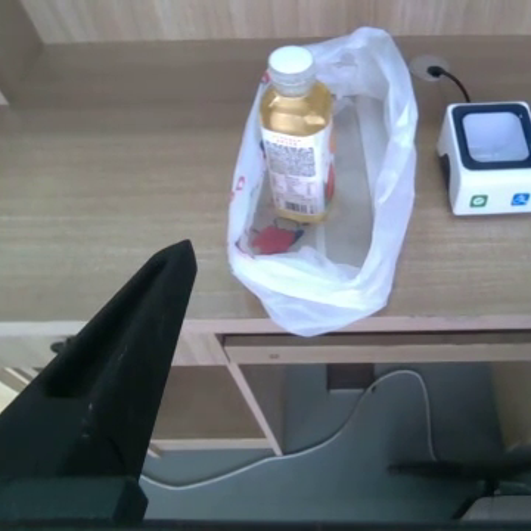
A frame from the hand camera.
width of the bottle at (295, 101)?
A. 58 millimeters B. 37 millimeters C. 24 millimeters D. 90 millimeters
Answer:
A.
